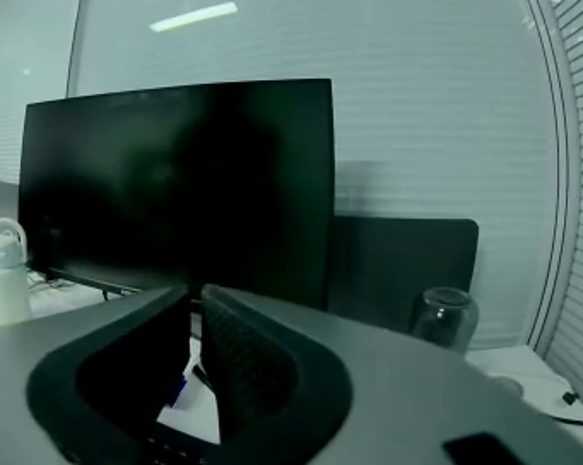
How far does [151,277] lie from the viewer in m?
0.39

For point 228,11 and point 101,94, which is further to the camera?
point 228,11

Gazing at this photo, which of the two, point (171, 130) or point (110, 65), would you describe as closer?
point (171, 130)

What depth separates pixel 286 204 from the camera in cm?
38.0

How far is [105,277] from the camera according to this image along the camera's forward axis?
1.250 feet

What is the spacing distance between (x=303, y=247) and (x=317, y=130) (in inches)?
6.66

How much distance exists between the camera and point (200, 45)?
1.505 feet

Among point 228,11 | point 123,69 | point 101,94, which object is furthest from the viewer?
point 123,69

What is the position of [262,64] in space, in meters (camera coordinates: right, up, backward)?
(-0.041, 0.343, -0.461)

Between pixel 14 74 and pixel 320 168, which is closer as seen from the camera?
pixel 320 168

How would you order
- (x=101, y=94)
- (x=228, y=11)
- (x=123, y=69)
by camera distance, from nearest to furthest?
(x=101, y=94) → (x=228, y=11) → (x=123, y=69)

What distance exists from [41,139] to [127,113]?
0.22 meters

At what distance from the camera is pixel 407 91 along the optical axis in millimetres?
451

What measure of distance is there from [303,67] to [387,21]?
19.9 cm

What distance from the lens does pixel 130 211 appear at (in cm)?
36.3

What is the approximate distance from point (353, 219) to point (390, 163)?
0.14 m

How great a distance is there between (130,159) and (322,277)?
35.3cm

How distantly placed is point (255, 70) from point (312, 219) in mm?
334

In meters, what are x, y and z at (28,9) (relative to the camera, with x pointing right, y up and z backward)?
(-1.124, 0.965, -0.449)

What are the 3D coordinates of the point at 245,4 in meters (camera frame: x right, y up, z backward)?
(-0.067, 0.500, -0.428)

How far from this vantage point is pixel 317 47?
0.44 meters

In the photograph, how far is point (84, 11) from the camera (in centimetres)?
44.8

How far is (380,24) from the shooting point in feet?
1.38
